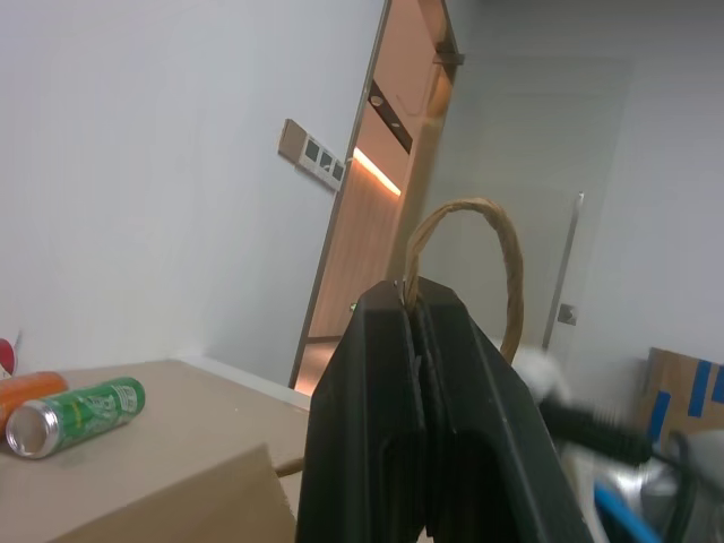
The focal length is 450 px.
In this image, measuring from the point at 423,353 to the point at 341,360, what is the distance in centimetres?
1.2

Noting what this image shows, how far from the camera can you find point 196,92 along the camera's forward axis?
0.814 metres

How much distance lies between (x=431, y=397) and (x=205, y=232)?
922mm

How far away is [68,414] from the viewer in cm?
45.3

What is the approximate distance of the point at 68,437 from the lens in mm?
449

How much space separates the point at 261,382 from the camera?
0.894 metres

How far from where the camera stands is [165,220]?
2.678ft

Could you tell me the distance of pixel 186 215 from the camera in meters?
0.857

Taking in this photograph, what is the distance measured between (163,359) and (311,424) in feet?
3.019

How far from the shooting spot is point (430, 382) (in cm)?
6.4

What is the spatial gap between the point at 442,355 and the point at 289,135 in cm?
114.4

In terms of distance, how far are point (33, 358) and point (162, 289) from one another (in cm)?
24.4

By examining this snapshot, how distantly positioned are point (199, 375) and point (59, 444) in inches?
16.21

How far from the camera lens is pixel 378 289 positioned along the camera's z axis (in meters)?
0.085

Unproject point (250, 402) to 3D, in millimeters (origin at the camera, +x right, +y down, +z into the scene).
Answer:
(-192, 220, 769)

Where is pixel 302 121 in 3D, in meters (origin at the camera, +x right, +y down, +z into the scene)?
(-0.157, -0.400, 1.173)

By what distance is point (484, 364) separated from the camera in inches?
2.58

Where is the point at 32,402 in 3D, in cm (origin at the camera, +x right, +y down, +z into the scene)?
(-32.9, 12.8, 44.2)
